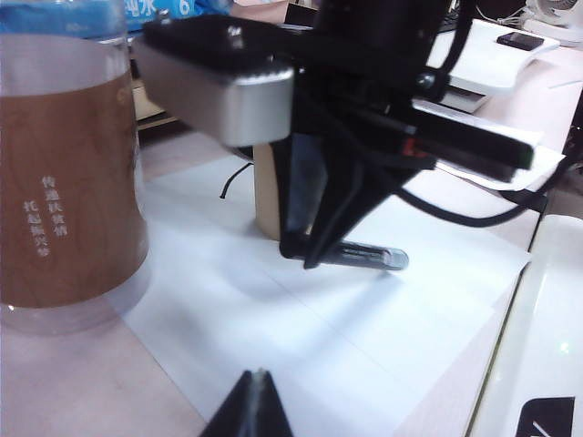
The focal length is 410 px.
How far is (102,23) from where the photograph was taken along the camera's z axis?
17.5 cm

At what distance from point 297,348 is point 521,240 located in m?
0.260

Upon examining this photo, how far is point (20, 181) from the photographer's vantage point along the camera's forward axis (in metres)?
0.181

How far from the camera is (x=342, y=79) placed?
181 mm

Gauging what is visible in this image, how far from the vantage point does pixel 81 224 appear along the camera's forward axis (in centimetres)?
20.9

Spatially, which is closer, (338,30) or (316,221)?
(338,30)

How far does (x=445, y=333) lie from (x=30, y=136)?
26.8 centimetres

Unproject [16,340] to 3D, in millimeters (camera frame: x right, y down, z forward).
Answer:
(-163, 70, 239)

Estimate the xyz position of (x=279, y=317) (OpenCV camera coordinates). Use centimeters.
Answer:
(-1.4, 6.6, 27.9)

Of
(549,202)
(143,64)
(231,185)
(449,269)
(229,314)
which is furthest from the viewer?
(549,202)

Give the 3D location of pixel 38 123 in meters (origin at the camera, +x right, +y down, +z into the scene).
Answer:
(-0.107, -0.040, 0.171)

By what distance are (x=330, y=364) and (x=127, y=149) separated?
17.0 cm

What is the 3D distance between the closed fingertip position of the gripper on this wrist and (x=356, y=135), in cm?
11.8

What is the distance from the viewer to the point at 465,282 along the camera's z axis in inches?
13.18

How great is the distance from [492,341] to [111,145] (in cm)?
26.9

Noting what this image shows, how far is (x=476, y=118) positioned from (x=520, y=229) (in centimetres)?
30.4

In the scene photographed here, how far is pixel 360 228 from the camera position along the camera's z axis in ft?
1.245

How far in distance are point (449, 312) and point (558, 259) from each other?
0.473 ft

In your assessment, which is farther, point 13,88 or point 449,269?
point 449,269

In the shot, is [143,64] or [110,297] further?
[110,297]

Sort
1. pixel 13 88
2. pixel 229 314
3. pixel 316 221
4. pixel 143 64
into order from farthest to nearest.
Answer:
pixel 229 314
pixel 316 221
pixel 13 88
pixel 143 64

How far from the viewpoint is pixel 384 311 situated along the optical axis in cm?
29.7

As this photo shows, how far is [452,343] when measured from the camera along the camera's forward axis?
11.06 inches

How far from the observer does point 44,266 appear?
0.694 ft

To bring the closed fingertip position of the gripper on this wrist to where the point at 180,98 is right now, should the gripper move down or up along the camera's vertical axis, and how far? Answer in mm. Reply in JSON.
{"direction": "up", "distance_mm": 77}

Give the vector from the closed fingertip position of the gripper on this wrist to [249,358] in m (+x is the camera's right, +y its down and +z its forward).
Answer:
(-0.021, 0.046, 0.155)

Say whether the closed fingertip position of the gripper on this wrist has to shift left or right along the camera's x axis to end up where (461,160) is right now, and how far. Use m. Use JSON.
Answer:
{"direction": "right", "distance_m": 0.074}
